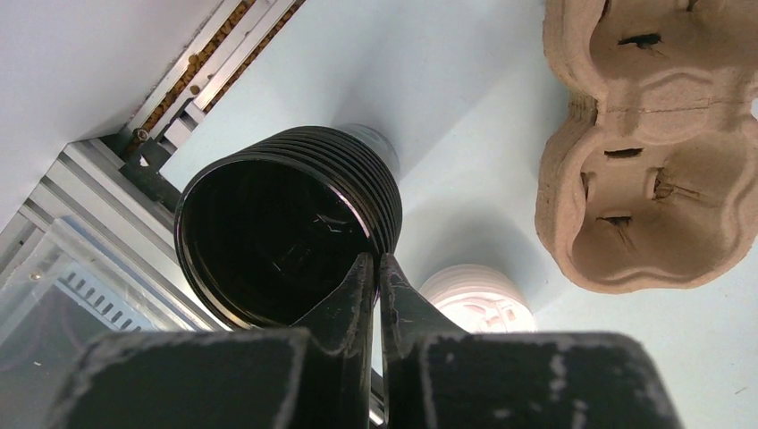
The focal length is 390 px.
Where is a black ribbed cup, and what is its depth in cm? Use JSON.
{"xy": [288, 207], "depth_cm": 19.6}
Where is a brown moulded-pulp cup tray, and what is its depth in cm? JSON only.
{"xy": [645, 221], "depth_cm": 24.7}
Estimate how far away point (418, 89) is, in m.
0.269
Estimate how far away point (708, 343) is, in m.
0.319
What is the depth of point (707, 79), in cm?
18.2
